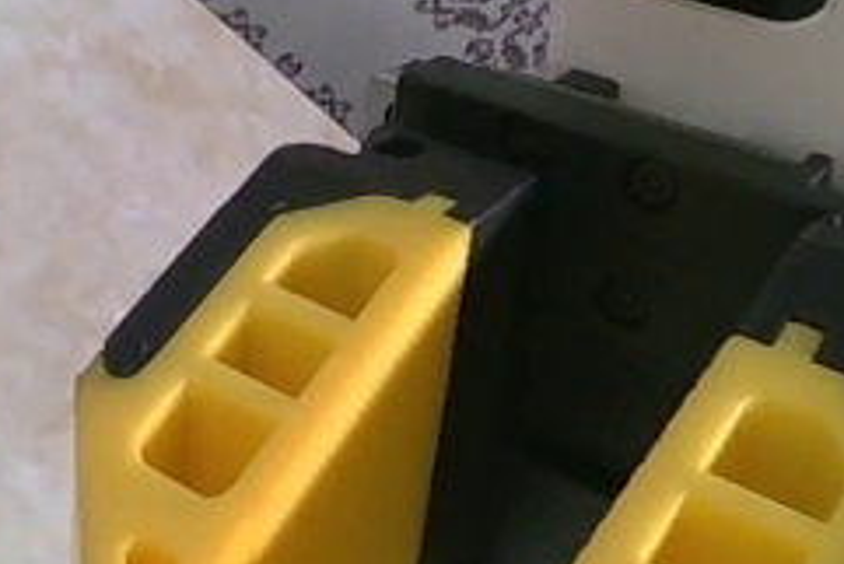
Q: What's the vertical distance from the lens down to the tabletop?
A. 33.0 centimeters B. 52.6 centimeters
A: A
